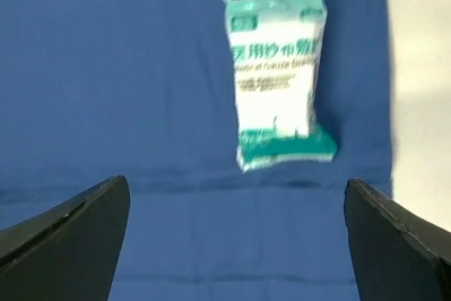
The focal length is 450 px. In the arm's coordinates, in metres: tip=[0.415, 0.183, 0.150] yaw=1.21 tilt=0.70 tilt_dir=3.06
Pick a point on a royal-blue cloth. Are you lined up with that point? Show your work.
Royal-blue cloth: pixel (80, 63)
Going straight down, the gripper lands at: (285, 128)
Error right in the picture ≈ -0.143 m
Error up in the picture ≈ 0.034 m
Picture right, in the arm's axes = (cos(yaw), sin(yaw)) = (cos(1.21), sin(1.21)) = (0.353, 0.936)
Picture up, in the arm's axes = (-sin(yaw), cos(yaw)) = (-0.936, 0.353)
Move = error right · picture right + error up · picture up = -0.143 · (0.353, 0.936) + 0.034 · (-0.936, 0.353) = (-0.082, -0.122) m
Goal = tip + move = (0.415, 0.183) + (-0.082, -0.122) = (0.333, 0.061) m
Length of the move = √((-0.082)² + (-0.122)²) = 0.147 m
Lined up (within 0.02 m)? 0.147 ≥ 0.02, so no
